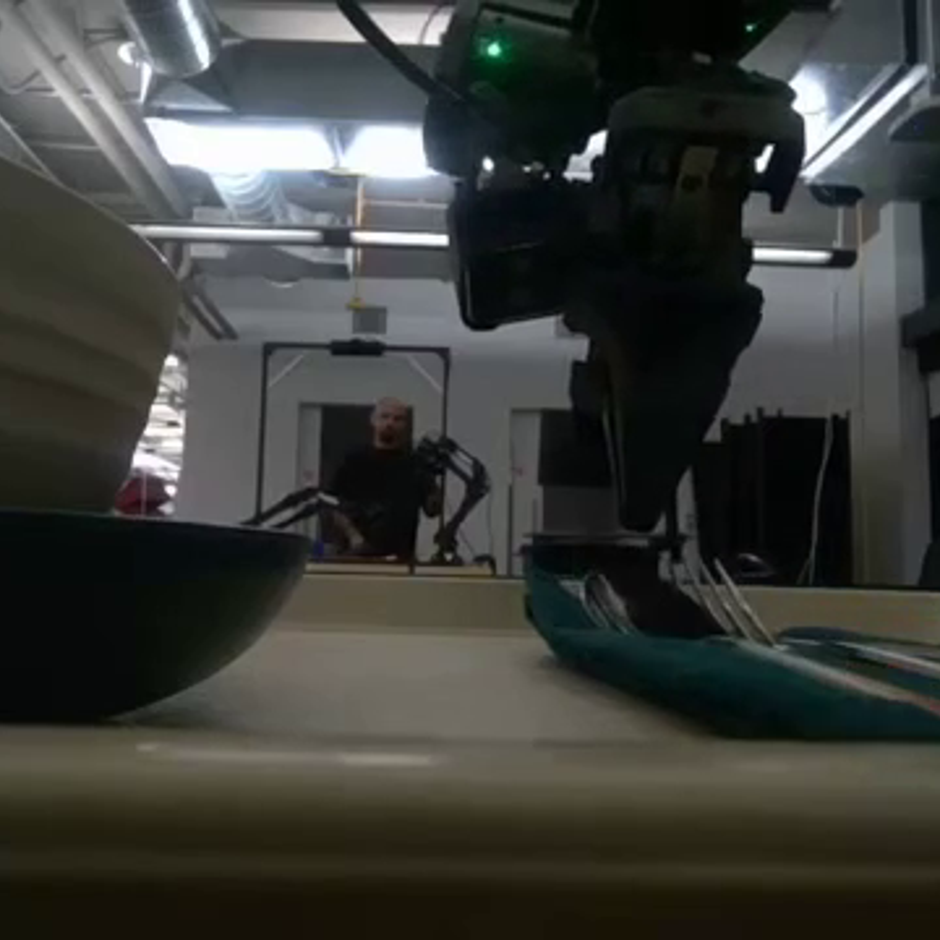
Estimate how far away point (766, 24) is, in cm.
38.1
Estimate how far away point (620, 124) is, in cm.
24.0
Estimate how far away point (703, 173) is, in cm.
25.4
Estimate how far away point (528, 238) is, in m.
0.314
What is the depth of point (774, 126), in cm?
23.4
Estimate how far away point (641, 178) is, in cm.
27.4
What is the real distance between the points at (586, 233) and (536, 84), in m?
0.077
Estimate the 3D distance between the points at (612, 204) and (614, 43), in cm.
9.9
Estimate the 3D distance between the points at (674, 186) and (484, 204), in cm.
7.0
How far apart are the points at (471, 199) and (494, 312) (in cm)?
5.1
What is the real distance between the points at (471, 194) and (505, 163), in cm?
1.6
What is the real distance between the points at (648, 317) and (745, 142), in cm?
7.0
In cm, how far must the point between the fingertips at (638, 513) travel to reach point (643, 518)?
0.7
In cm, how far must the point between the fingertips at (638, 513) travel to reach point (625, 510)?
0.8
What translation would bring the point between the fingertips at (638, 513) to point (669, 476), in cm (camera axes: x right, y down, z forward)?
0.8, -1.2, -0.8
